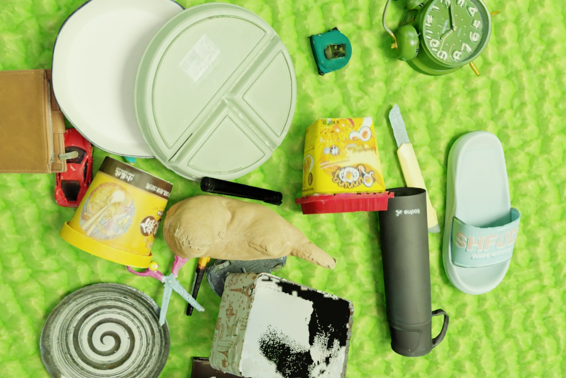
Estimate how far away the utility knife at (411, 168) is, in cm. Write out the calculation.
Edge pixels: (390, 109), (434, 233)
True size parallel to the image plane ~ 19.4 cm
Size in the image = sqrt((434 - 390)**2 + (233 - 109)**2) = 132 px
Focal length ~ 480 px
Depth = focal length * true size / size in the image = 480 * 19.4 / 132 = 70.5 cm
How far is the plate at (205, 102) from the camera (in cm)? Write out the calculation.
Edge pixels: (216, 3), (216, 178)
True size parallel to the image plane ~ 22.4 cm
Size in the image = 178 - 3 = 175 px
Depth = focal length * true size / size in the image = 480 * 22.4 / 175 = 61.4 cm
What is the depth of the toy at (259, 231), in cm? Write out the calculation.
Edge pixels: (167, 244), (332, 257)
True size parallel to the image plane ~ 21.6 cm
Size in the image = sqrt((332 - 167)**2 + (257 - 244)**2) = 166 px
Depth = focal length * true size / size in the image = 480 * 21.6 / 166 = 62.5 cm
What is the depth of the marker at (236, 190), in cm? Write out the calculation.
Edge pixels: (200, 183), (282, 199)
True size parallel to the image plane ~ 11.3 cm
Size in the image = sqrt((282 - 200)**2 + (199 - 183)**2) = 84 px
Depth = focal length * true size / size in the image = 480 * 11.3 / 84 = 64.6 cm
